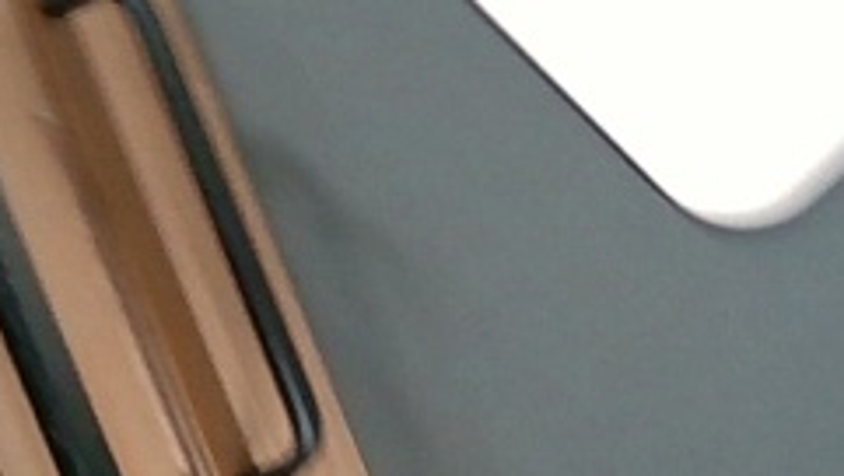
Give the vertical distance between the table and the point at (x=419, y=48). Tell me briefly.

It's 0.0 in up.

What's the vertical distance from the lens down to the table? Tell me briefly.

It's 20.4 in up.

